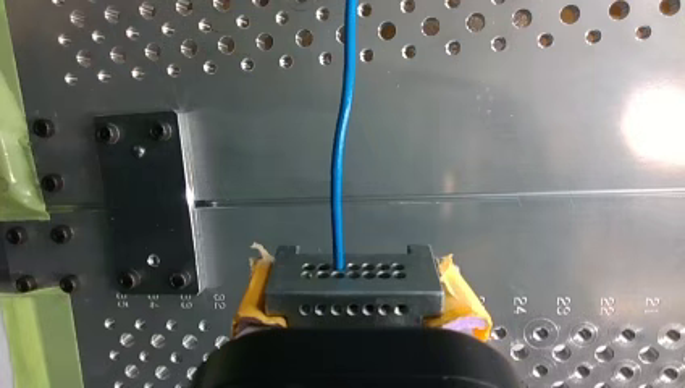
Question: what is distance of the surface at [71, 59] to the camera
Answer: Estimated at 258mm.

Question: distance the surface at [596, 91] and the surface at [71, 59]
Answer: Around 261mm, point to point.

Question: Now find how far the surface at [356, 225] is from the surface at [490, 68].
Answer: approx 98mm

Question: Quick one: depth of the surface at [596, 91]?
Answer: 218mm, roughly.

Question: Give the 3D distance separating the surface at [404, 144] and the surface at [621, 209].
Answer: 104mm or so.

